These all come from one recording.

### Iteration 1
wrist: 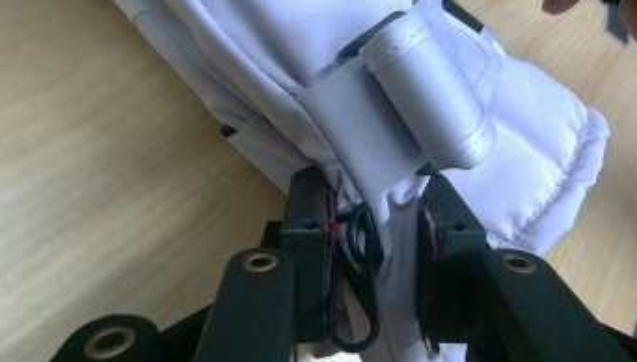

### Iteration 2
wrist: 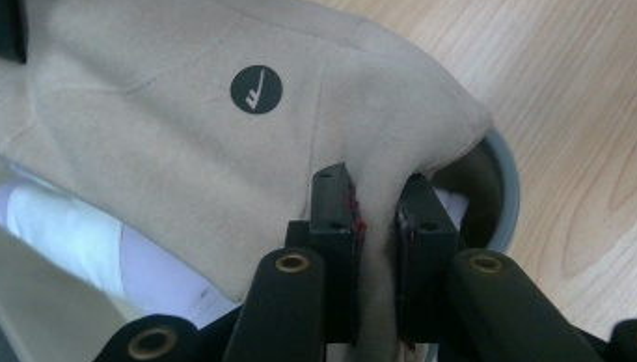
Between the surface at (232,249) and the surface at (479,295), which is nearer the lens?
the surface at (479,295)
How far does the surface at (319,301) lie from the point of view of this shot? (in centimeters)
6.2 centimeters
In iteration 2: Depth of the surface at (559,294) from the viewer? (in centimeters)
18.3 centimeters
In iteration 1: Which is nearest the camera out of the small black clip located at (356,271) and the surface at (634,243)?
the small black clip located at (356,271)
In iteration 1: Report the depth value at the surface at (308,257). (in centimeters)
7.7 centimeters
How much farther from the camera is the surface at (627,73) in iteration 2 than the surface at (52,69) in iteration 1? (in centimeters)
5.4 centimeters
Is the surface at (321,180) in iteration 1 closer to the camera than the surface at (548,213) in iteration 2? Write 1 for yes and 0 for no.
1
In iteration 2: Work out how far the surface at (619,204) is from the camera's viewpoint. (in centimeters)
18.7 centimeters
